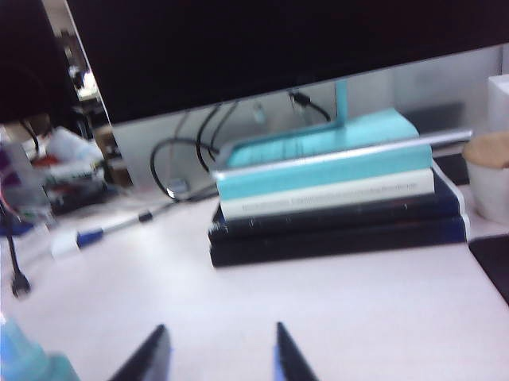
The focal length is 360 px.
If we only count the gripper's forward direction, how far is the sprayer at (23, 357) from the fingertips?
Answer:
7.8 cm
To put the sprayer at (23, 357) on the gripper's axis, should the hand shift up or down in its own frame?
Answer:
down
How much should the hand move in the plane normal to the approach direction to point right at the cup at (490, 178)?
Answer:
24.7 cm right and 10.9 cm down
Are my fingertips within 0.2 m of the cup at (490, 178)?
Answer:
no
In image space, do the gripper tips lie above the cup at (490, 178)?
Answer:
no
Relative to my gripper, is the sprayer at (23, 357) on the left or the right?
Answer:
left
